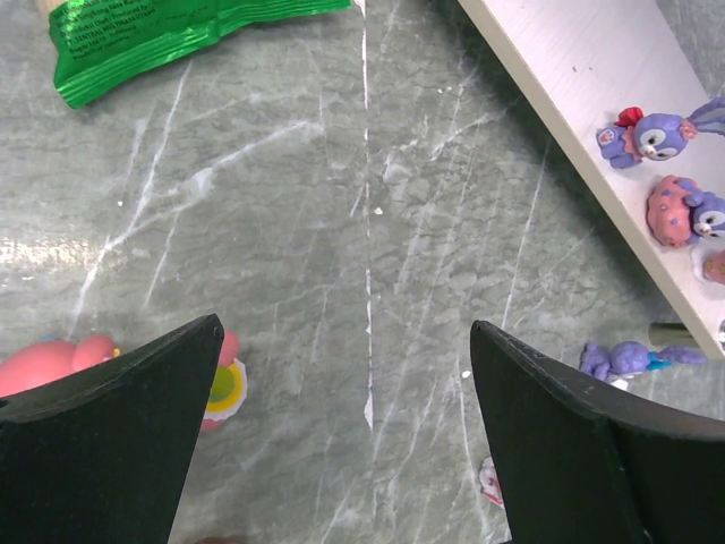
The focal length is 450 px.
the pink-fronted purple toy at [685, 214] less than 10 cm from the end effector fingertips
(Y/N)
N.
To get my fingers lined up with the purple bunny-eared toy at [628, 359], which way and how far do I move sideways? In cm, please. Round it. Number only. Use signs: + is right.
23
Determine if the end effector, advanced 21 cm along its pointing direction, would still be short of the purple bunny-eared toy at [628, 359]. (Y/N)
N.
